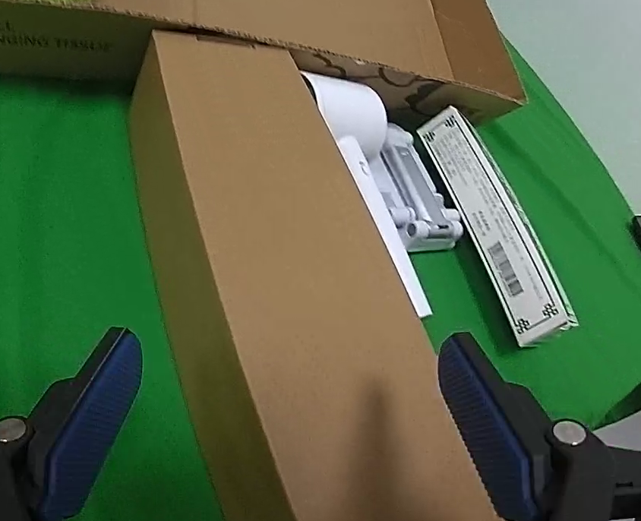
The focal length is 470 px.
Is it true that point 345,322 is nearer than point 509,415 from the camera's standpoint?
No

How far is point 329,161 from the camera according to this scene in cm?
20.8

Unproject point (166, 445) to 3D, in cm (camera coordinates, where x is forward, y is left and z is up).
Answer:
(17.5, 6.2, -7.8)

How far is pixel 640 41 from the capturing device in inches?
23.37

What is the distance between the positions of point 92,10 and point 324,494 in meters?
0.217

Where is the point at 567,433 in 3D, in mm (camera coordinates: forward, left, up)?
(77, -48, -34)

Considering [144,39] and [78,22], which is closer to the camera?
[78,22]

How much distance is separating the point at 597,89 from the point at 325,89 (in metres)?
0.686

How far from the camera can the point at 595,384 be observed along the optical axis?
0.343 m

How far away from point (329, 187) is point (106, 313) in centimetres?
11.2

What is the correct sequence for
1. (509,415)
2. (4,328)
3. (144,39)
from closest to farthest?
(509,415), (4,328), (144,39)

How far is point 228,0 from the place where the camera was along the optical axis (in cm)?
29.6

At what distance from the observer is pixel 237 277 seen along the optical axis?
0.160 meters

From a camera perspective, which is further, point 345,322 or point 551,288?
point 551,288

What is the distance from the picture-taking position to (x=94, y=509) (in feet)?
0.477

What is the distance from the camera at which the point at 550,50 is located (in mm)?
755

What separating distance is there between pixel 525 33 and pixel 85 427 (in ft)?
3.206

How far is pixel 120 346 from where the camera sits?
104 millimetres

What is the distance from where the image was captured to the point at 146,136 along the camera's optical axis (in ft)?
0.676

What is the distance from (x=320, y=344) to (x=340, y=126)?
0.142 meters

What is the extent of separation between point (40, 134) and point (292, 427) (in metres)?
0.186

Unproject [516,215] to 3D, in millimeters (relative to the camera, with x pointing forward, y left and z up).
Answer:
(298, -133, 28)

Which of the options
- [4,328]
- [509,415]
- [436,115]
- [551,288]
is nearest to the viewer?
[509,415]
